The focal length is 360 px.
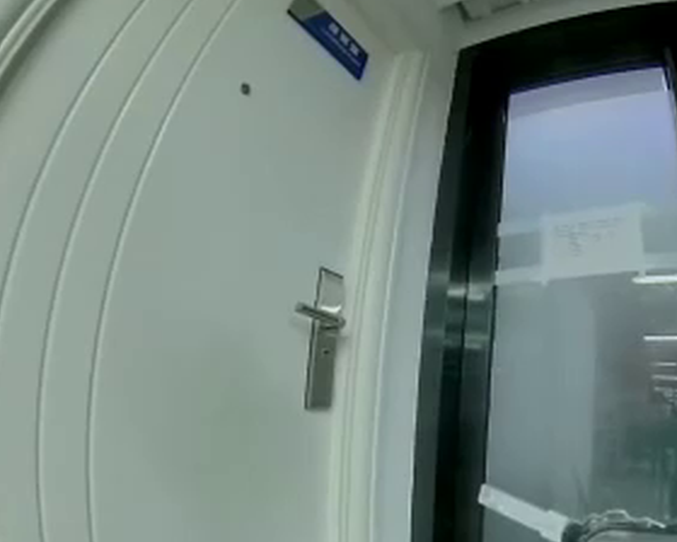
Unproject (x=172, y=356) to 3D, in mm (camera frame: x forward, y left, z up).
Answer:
(686, 301, -135)

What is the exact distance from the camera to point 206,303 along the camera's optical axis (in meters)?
0.75

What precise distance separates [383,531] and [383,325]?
22.39 inches

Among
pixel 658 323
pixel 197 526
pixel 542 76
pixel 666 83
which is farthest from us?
pixel 542 76

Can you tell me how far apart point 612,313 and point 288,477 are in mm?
962

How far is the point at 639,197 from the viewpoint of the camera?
0.90m

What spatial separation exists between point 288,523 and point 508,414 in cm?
69.4

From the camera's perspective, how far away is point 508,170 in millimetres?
1311

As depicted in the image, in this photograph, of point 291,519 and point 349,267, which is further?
point 349,267

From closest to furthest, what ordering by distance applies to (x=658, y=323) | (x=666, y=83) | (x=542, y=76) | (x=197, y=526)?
(x=197, y=526)
(x=658, y=323)
(x=666, y=83)
(x=542, y=76)

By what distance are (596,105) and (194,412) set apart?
5.065 feet

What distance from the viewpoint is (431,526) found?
885 mm

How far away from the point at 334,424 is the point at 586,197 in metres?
1.04

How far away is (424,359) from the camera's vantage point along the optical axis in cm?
110.8

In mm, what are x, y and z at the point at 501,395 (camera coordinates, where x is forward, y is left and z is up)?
(1002, -483, -374)

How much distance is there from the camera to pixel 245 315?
2.625 ft

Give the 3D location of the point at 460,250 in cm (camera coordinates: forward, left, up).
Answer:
(123.8, -40.2, 8.3)

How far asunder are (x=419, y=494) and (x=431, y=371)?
387 mm

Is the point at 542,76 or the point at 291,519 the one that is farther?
the point at 542,76

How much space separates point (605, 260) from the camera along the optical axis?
35.73 inches

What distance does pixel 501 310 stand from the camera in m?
1.11

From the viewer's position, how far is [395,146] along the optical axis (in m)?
1.17
